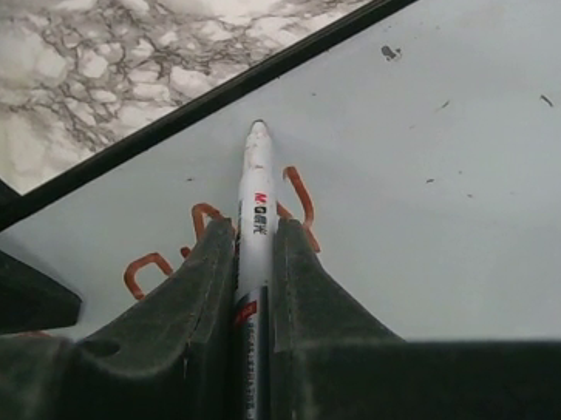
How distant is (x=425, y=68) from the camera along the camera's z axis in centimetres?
18.8

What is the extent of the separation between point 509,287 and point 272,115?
0.427ft

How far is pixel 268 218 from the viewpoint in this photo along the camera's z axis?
0.14 metres

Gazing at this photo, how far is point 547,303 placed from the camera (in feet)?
0.85

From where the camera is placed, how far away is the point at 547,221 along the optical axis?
235 mm

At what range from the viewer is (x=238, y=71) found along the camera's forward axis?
18.76 inches

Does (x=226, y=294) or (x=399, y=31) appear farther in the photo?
(x=399, y=31)

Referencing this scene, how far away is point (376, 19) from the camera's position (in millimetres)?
177

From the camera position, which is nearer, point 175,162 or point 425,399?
point 425,399

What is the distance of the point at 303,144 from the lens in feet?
0.64

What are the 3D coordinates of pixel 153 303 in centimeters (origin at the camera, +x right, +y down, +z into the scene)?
(-1.9, 1.4, 9.3)

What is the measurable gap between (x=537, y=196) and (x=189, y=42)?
0.34 metres

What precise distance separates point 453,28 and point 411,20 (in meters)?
0.01

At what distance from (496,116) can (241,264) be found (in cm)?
12.6

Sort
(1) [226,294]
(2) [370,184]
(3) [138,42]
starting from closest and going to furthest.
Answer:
(1) [226,294]
(2) [370,184]
(3) [138,42]

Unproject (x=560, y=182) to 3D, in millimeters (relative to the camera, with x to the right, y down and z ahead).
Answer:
(105, -10, 225)

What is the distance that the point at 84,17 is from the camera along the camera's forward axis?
52.7 cm

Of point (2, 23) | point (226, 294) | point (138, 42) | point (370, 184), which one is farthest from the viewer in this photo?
point (2, 23)

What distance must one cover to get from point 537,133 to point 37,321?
180mm

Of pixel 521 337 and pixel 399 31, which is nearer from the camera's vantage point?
pixel 399 31

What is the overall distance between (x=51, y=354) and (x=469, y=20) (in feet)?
0.58

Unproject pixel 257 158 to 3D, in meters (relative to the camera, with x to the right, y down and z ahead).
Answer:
(-0.006, -0.015, 0.168)

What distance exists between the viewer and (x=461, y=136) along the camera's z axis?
206mm
